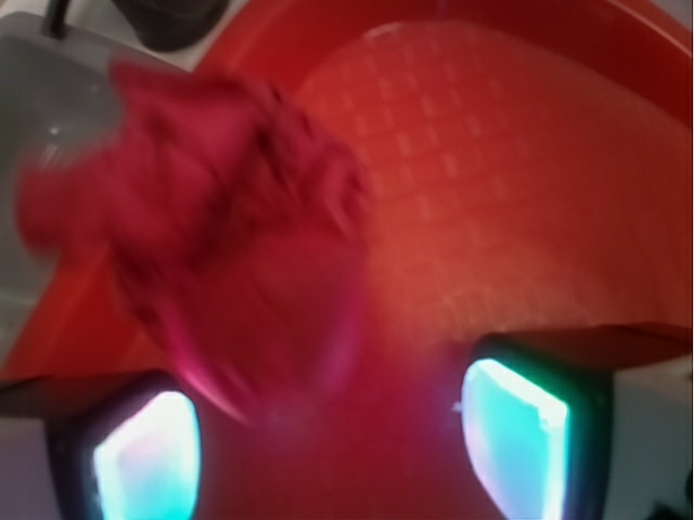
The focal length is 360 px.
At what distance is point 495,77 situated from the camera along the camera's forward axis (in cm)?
8.0

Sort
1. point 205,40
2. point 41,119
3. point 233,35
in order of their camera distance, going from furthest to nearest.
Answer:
point 41,119, point 205,40, point 233,35

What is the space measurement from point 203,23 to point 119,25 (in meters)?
0.033

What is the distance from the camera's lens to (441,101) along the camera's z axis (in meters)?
0.081

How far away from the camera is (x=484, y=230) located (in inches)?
3.05

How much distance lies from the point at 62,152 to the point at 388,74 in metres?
0.165

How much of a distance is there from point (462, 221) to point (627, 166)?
0.040 meters

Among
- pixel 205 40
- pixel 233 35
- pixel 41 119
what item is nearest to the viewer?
pixel 233 35

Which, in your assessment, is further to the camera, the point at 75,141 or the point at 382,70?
the point at 75,141

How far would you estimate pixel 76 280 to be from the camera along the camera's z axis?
0.230 ft

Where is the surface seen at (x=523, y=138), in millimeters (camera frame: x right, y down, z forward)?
(44, -29, 78)

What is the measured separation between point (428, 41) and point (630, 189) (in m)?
0.057

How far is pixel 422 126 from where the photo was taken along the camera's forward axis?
8.1 centimetres

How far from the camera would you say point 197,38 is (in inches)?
4.04

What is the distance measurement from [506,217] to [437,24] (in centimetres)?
4.9

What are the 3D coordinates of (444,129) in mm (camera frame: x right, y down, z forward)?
(26, -31, 80)

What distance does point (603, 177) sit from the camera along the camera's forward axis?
7.5 centimetres

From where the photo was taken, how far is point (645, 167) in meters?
0.074

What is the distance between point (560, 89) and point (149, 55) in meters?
0.117

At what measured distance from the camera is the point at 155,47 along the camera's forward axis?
0.105 meters

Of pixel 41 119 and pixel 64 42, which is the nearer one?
pixel 64 42

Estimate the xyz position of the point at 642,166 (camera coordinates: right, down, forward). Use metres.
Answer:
(0.070, -0.022, 0.074)

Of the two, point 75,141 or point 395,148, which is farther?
point 75,141
